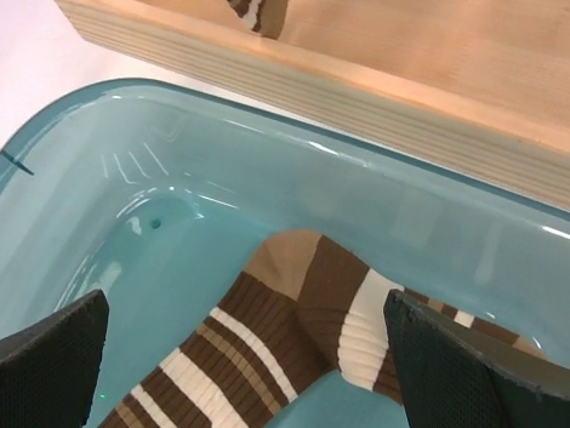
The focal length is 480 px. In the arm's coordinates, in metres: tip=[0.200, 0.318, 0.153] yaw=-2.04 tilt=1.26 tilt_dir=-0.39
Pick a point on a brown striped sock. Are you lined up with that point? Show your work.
Brown striped sock: pixel (298, 317)
Spot straight below the gripper: (298, 358)
Error right in the image ≈ 0.002 m
Error up in the image ≈ 0.022 m
Image right, in the arm's axes = (cos(yaw), sin(yaw)) = (cos(-2.04), sin(-2.04)) = (-0.452, -0.892)
Image up, in the arm's axes = (-sin(yaw), cos(yaw)) = (0.892, -0.452)
Move = error right · image right + error up · image up = 0.002 · (-0.452, -0.892) + 0.022 · (0.892, -0.452) = (0.019, -0.012) m
Target = tip + move = (0.200, 0.318) + (0.019, -0.012) = (0.219, 0.306) m
Distance to move = √(0.019² + (-0.012)²) = 0.022 m
Lined up (within 0.02 m)? 0.022 ≥ 0.02, so no
